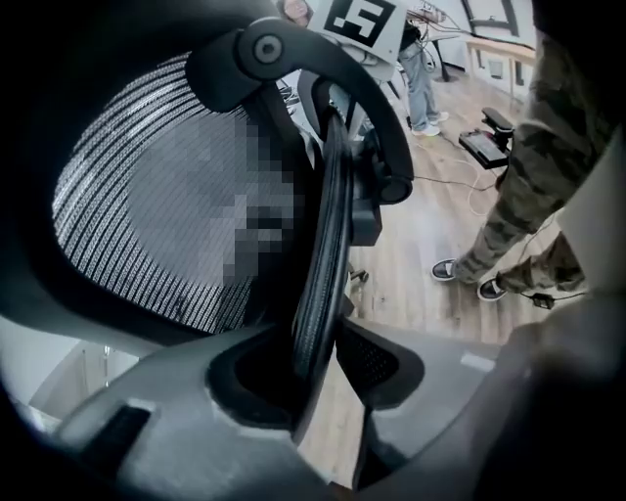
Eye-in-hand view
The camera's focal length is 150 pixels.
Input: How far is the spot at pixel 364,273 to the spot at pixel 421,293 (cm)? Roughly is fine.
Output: ~37 cm.
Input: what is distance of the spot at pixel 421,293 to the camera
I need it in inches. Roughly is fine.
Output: ~28 in.
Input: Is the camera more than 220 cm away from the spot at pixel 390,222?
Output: No.
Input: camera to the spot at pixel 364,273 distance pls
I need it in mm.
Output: ~940 mm.
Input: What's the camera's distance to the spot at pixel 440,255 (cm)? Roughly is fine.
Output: ~70 cm.
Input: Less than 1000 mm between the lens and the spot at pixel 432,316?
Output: Yes.
